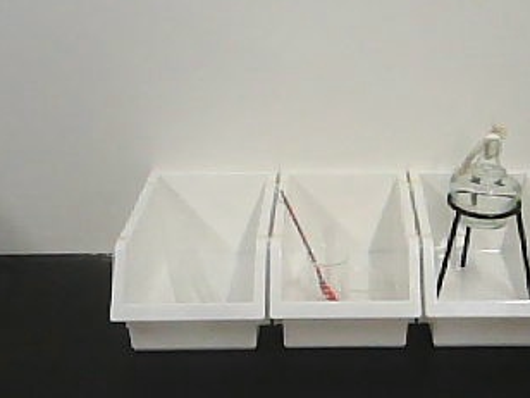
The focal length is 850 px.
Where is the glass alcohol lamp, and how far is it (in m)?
(484, 193), 0.937 m
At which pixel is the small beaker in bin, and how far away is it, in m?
(312, 288), 0.987 m
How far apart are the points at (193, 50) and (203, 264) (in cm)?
25.8
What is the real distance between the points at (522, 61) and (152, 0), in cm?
42.7
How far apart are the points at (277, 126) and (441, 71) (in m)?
0.204
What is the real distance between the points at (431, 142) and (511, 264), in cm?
18.2
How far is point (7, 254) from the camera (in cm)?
107.8
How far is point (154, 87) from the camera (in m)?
0.986
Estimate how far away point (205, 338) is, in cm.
87.9
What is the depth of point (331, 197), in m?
1.039
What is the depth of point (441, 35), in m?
0.969
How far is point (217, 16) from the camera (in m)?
0.955
